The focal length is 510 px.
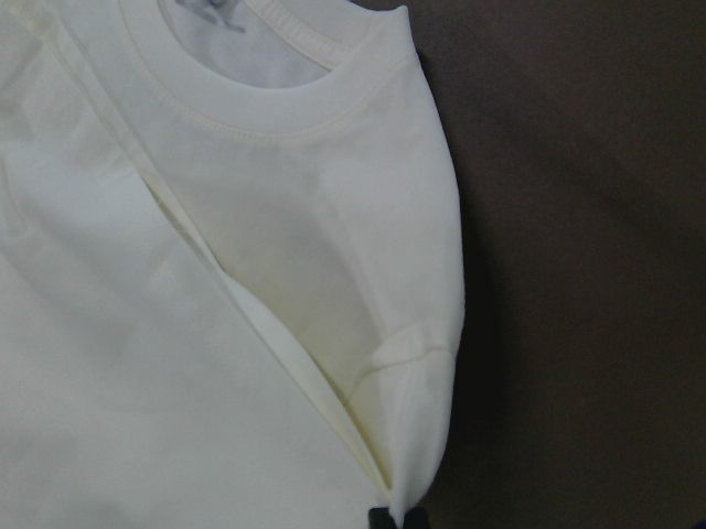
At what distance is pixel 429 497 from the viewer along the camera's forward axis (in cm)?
20.6

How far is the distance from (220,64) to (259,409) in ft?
0.524

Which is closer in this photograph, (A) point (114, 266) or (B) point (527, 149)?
(B) point (527, 149)

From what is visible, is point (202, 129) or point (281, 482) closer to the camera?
point (281, 482)

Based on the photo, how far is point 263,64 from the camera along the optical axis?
0.234 metres

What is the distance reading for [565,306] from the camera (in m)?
0.193

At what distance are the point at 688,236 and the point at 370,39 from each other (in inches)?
5.75

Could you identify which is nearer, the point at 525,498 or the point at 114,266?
the point at 525,498

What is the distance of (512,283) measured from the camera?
0.199 meters

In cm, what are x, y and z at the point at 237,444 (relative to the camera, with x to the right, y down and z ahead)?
(-5.1, 8.0, 22.3)

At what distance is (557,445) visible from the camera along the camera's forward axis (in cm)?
19.2

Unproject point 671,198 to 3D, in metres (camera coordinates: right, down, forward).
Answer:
(0.114, -0.023, 0.183)

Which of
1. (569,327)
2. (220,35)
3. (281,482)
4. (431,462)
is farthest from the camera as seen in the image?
(220,35)

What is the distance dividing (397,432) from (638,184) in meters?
0.125

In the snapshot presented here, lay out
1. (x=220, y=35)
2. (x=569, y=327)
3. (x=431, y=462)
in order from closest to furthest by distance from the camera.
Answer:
1. (x=431, y=462)
2. (x=569, y=327)
3. (x=220, y=35)

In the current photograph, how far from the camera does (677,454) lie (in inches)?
7.08

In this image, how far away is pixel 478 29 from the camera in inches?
8.10

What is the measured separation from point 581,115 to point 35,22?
276 mm

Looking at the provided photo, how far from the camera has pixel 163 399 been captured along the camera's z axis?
0.793ft

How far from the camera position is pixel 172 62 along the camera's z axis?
245mm

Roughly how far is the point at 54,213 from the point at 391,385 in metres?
0.200

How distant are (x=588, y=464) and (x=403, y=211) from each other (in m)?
0.119

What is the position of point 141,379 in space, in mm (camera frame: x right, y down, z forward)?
(-103, 56, 246)
